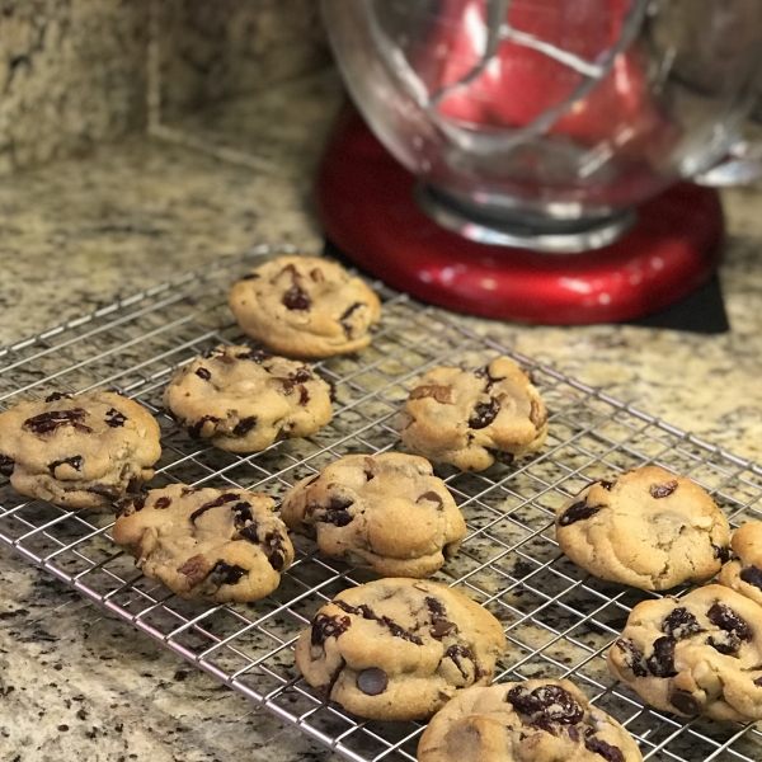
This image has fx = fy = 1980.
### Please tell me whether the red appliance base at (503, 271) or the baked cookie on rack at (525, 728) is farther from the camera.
red appliance base

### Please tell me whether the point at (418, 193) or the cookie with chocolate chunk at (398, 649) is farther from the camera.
point at (418, 193)

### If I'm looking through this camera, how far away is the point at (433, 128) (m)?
0.930

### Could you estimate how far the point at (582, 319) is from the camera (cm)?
94.8

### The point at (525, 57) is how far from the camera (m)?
0.894

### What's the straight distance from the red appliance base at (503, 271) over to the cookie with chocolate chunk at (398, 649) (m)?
0.300

